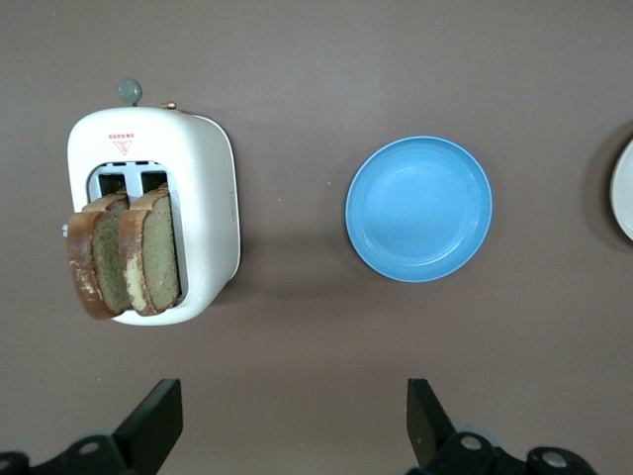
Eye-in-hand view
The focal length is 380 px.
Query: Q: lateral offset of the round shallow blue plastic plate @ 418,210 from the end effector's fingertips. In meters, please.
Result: 0.147 right
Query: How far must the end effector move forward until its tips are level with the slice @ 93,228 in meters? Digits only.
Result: 0.156
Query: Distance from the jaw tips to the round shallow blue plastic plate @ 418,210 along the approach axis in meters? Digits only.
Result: 0.376
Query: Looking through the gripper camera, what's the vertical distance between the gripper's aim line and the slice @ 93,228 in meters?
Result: 0.060 up
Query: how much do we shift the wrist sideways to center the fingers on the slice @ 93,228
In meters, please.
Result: 0.177 left
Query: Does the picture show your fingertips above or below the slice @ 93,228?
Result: below
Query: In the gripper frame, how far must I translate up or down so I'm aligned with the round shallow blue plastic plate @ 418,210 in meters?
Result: 0.073 up
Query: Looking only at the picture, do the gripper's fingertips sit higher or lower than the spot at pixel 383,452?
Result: higher
